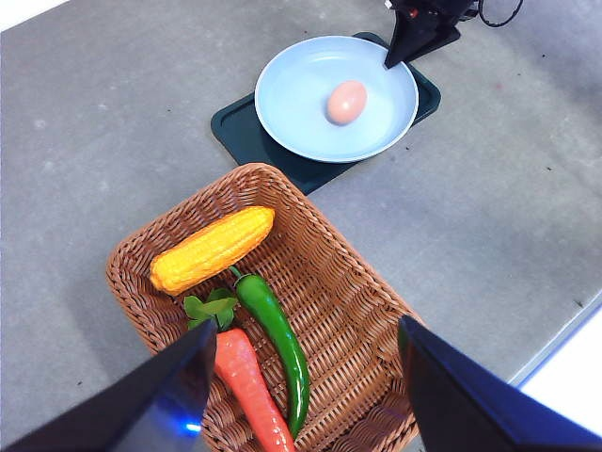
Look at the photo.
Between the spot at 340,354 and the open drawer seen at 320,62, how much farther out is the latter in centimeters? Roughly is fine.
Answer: Not visible.
At which pixel can you see the light-blue plate, and how far away, in centimeters?
Answer: 292,104, 57 cm
Determine whether the spot at 303,417 is positioned farther from the camera than the spot at 211,185. Answer yes or no.
Answer: No.
Point to a wicker basket, then give the depth in centimeters.
Answer: 358,282, 40 cm
quick q: the spot at 8,278 under 80 cm from the cam? Answer yes or no.
Answer: Yes.
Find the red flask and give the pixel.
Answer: Red flask not visible.
Estimate depth: the black tray seen at 236,137. I need it in centimeters. Roughly is fine.
Answer: Approximately 55 cm.
